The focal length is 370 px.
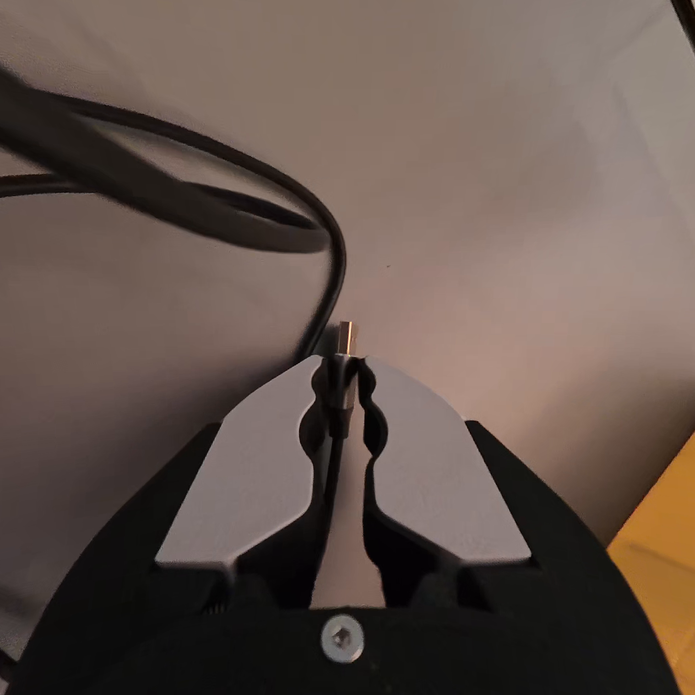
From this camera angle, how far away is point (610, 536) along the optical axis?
0.632ft

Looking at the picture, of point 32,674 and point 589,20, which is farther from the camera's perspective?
point 589,20

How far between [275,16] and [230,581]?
18.4cm

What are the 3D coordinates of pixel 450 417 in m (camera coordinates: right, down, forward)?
(0.027, 0.020, 0.096)

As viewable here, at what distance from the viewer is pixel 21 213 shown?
11.9cm

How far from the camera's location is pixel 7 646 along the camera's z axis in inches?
4.25

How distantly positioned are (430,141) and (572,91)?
0.09 metres

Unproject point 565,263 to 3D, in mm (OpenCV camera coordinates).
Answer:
(110, -40, 191)

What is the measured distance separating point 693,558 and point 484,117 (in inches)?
8.72

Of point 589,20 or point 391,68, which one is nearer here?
point 391,68

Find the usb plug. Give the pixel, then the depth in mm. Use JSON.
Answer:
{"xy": [345, 372], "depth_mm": 134}

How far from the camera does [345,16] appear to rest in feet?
0.52

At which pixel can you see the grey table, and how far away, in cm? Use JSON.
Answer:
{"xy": [480, 156], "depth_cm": 17.7}

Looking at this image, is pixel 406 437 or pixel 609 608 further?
pixel 406 437

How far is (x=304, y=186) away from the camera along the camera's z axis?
0.15m

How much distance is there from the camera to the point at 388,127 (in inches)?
6.39

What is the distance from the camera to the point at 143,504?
0.233ft

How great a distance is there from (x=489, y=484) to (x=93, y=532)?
0.418 feet

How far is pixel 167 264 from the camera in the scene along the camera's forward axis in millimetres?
132
